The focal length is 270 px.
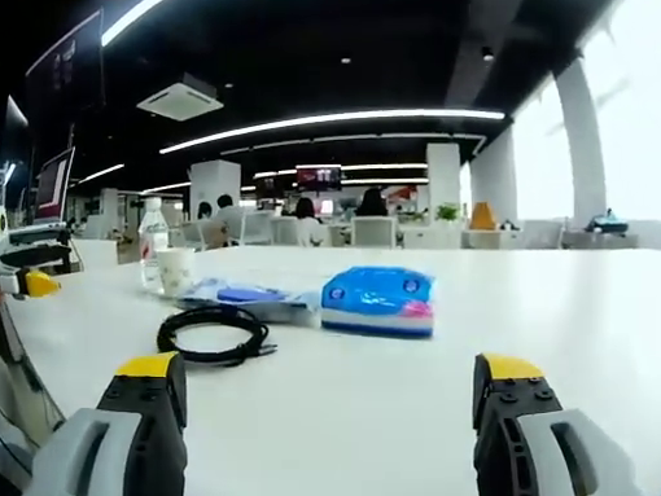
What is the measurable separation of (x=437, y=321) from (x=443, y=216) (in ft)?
12.320

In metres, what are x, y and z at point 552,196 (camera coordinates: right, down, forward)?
(2.979, -0.647, 2.749)

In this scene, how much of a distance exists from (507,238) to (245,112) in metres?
4.333

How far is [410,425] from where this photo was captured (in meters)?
0.150

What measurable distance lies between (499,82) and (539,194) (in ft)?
5.627

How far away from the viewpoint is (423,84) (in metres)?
3.199

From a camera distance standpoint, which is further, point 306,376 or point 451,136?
point 451,136

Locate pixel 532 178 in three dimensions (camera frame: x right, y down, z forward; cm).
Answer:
(312.5, -103.7, 332.5)

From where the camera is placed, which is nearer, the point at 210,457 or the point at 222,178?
the point at 210,457

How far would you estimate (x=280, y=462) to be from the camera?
11.9 cm

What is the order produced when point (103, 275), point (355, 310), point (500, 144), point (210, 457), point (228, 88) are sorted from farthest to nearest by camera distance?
point (500, 144) → point (228, 88) → point (103, 275) → point (355, 310) → point (210, 457)

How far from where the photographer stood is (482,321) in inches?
12.41

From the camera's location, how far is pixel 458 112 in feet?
12.316

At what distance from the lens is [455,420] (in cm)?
14.7

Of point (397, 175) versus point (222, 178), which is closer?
point (222, 178)

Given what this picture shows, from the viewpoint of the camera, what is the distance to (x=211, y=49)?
7.470 ft

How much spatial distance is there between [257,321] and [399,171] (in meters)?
5.566

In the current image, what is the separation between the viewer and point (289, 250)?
3.742 ft

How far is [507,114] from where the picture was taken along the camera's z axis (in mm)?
3667

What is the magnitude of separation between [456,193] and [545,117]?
106.19 inches

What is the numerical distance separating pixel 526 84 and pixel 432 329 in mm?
4242

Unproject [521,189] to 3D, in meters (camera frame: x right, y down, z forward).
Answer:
(3.218, -0.937, 3.745)

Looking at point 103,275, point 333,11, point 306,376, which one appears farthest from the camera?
point 333,11
